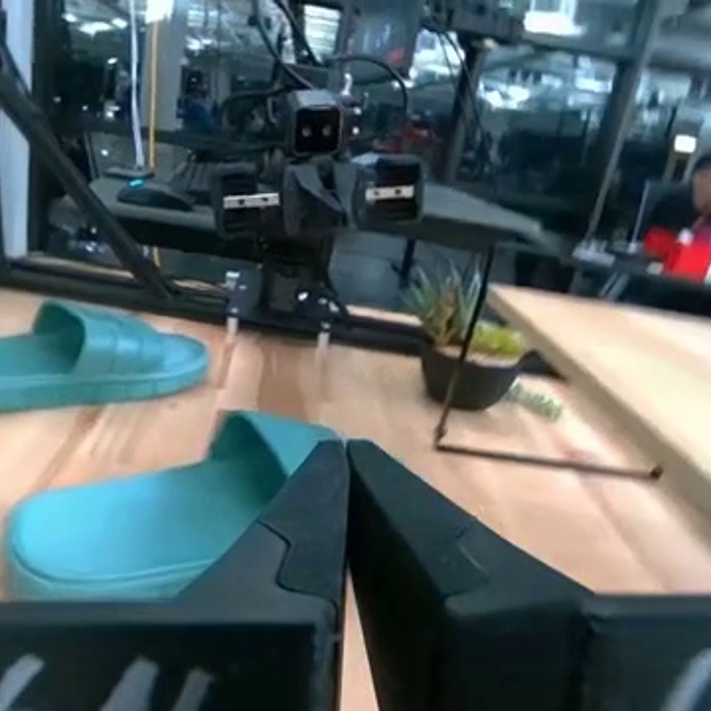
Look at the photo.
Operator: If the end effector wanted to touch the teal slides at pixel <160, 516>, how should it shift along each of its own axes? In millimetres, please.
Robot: 82 left; 147 down; 198 forward
